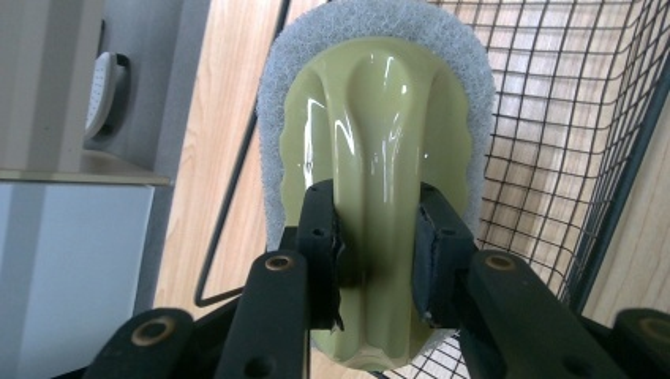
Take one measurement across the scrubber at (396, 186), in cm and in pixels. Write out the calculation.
Real size ≈ 8.1 cm
Edge pixels: (263, 171), (481, 196)
Size in pixels = √((481 - 263)² + (196 - 171)²) = 219 px
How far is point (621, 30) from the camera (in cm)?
17.7
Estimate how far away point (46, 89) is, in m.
1.01
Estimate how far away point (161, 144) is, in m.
1.46
